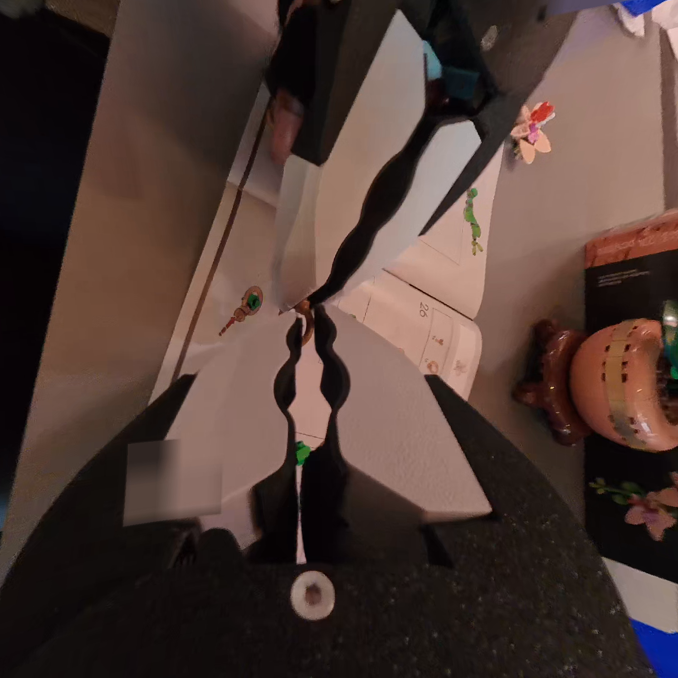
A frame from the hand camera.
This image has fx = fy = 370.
If I'm looking through this camera, how far away is the surface at 666,179?
=> About 0.474 meters.
Tell me the distance between the camera and the surface at 395,42.
=> About 0.096 meters.
Need depth of the surface at 491,509 from the camera.
=> About 0.066 meters.
Where along the depth axis is the surface at 359,307, counting from the camera?
=> About 0.195 meters.
